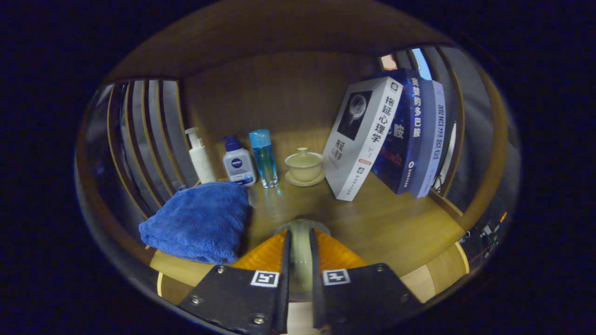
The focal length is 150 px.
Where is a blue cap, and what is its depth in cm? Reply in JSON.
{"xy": [259, 136], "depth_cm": 26.4}
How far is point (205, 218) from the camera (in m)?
0.163
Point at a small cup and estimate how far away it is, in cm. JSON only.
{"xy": [303, 162], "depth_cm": 28.9}
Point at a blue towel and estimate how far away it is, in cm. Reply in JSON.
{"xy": [193, 229], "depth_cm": 14.0}
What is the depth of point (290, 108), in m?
0.326
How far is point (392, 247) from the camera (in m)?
0.155
